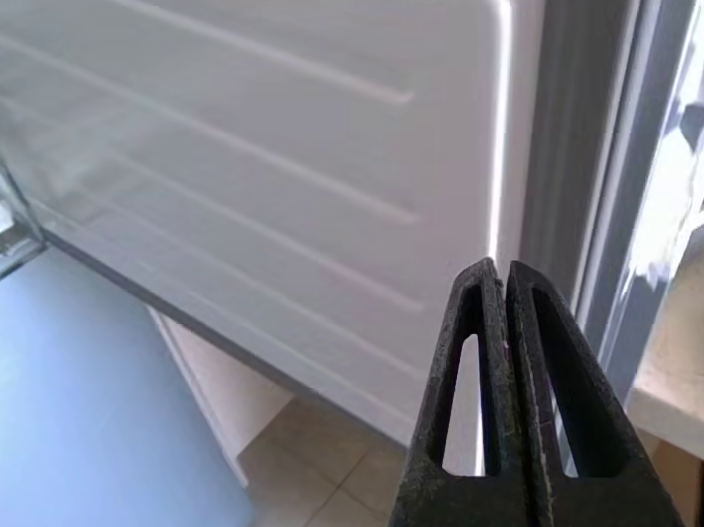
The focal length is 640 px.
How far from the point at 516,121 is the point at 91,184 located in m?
0.38

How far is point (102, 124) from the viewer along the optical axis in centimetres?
41.7

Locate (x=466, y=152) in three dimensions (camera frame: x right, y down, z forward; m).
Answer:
(0.040, -0.038, 0.221)

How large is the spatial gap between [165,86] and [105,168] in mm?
147

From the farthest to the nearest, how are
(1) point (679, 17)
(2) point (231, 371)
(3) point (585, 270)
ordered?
(2) point (231, 371) > (3) point (585, 270) > (1) point (679, 17)

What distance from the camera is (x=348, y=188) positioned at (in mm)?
284

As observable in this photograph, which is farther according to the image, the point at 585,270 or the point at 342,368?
the point at 342,368

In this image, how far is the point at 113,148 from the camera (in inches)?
16.94

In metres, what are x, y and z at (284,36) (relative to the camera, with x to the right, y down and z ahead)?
(-0.024, -0.084, 0.250)

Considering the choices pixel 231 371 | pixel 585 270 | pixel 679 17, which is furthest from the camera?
pixel 231 371

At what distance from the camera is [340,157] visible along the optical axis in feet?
0.90

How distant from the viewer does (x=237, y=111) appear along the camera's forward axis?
30.5cm

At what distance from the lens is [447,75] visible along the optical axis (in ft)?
0.68

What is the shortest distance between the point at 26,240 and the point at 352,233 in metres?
0.51

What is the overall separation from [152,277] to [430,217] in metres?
0.35

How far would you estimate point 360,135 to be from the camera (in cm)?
25.6

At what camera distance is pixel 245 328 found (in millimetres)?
480

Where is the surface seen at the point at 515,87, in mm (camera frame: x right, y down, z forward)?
(50, -54, 193)

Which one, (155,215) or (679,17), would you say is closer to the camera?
(679,17)

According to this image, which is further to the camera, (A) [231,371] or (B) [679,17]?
(A) [231,371]

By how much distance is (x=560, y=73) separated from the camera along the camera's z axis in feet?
0.59

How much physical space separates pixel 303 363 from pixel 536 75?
1.005ft

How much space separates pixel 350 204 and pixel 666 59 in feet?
0.51
